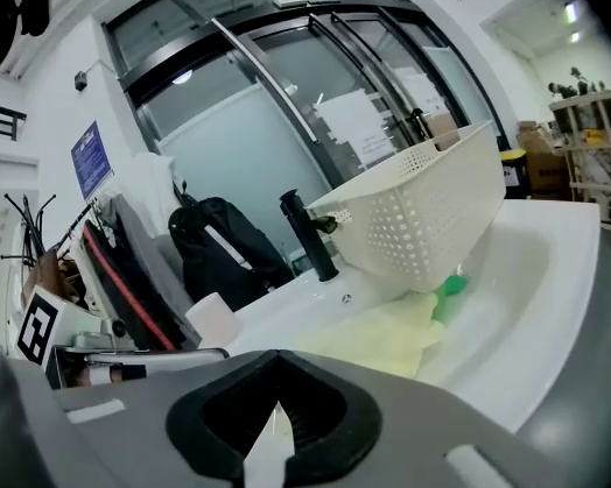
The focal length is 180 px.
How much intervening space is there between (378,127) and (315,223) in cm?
135.6

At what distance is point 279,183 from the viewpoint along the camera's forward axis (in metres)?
1.164

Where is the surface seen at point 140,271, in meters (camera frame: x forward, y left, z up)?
(0.504, 0.636, -0.097)

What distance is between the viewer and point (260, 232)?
62.4cm

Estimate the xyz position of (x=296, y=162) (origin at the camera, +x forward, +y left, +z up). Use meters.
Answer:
(1.172, 0.050, 0.563)

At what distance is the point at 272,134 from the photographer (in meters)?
1.119

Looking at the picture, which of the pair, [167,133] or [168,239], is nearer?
[168,239]

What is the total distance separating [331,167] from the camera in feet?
3.659

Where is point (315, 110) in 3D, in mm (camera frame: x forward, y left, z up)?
(1119, -94, 953)

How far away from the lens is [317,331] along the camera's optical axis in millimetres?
318

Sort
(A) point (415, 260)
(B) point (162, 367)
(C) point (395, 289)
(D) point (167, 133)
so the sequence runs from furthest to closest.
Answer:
(D) point (167, 133)
(C) point (395, 289)
(A) point (415, 260)
(B) point (162, 367)

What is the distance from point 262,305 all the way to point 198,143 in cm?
124.2

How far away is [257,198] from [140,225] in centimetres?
75.8

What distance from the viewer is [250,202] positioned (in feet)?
3.730

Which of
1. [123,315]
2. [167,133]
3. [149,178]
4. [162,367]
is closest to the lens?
[162,367]

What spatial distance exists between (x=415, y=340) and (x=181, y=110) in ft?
5.880

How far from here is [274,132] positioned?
1.121 meters

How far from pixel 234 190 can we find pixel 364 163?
92.3cm

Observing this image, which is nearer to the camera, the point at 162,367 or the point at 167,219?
the point at 162,367

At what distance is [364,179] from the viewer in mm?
407

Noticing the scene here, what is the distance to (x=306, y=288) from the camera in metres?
0.377

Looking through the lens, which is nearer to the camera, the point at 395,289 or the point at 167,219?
the point at 395,289

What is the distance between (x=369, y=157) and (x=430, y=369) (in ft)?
4.378
